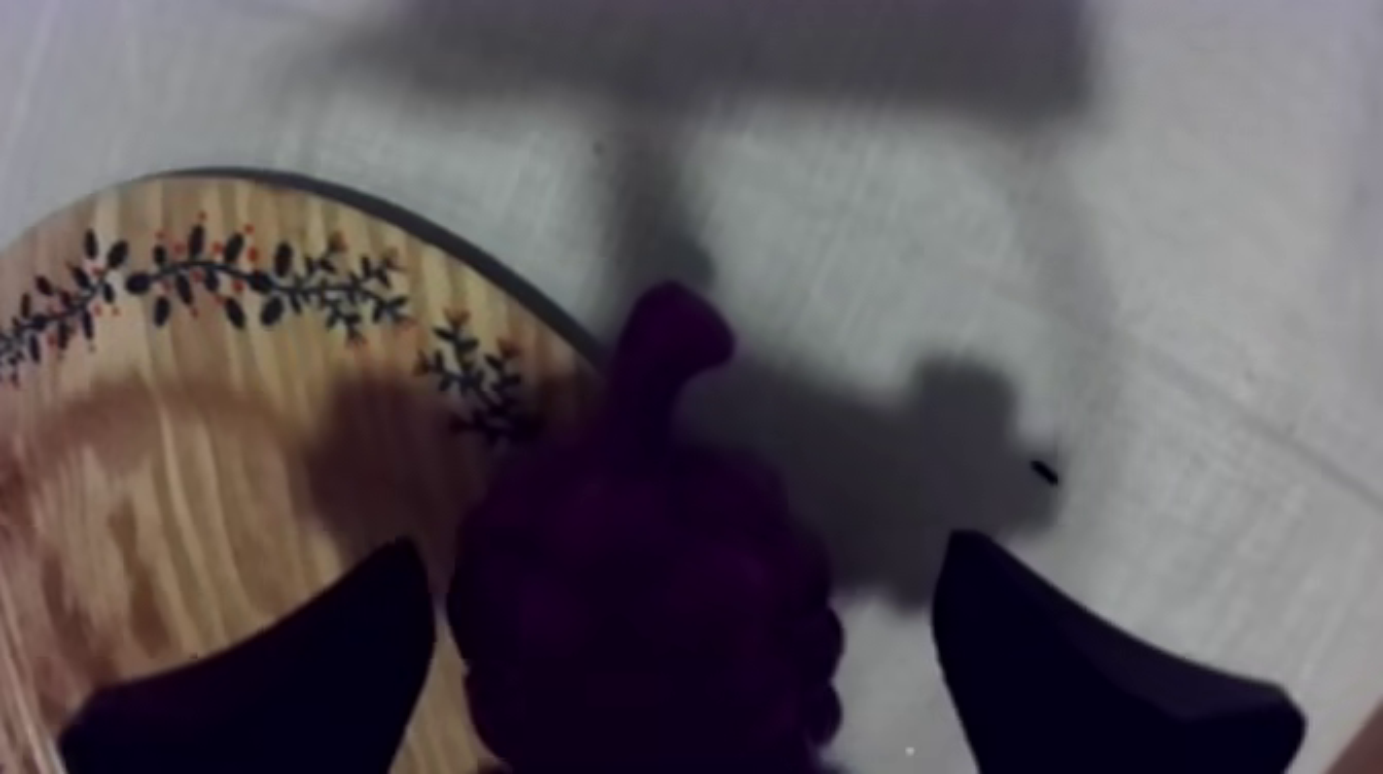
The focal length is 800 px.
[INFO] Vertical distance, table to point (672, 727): 6.3 cm
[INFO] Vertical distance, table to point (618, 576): 5.9 cm
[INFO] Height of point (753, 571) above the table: 5.8 cm
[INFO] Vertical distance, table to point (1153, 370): 0.0 cm
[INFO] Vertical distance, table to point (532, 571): 5.6 cm
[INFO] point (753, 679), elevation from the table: 6.2 cm
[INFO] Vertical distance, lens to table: 15.5 cm
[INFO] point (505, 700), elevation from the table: 5.7 cm
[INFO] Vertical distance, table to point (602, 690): 6.2 cm
